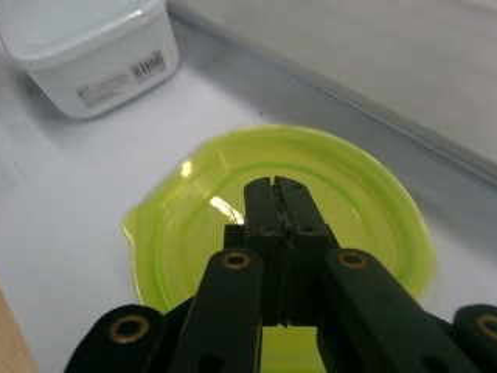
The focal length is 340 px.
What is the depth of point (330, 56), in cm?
24.2
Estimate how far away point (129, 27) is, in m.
0.22
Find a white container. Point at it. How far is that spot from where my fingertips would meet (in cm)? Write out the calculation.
Where the fingertips would meet: at (269, 212), depth ≈ 11.2 cm
White container: at (93, 47), depth ≈ 21.4 cm
Ahead = object depth − fingertip depth = 21.4 − 11.2 = 10.2 cm
Right of the fingertips ≈ -10.4 cm
Down from the fingertips ≈ -9.8 cm
Total distance = √(ahead² + right² + down²) = √(10.2² + (-10.4)² + (-9.8)²) = 17.6 cm
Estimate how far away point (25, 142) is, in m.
0.26
